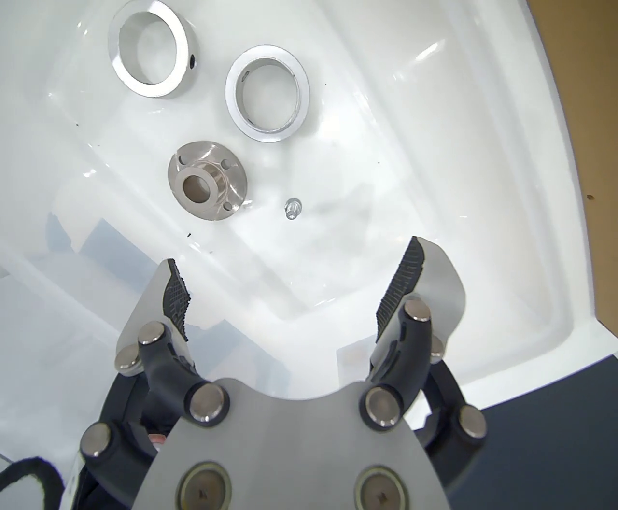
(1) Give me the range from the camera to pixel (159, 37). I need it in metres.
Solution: Estimated at 0.123 metres.
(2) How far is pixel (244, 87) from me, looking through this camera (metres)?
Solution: Somewhere near 0.141 metres.
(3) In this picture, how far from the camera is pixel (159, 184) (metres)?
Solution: Looks like 0.176 metres.
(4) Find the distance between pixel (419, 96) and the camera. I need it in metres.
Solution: 0.136 metres or so.
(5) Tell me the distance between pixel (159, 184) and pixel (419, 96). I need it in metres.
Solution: The distance is about 0.191 metres.
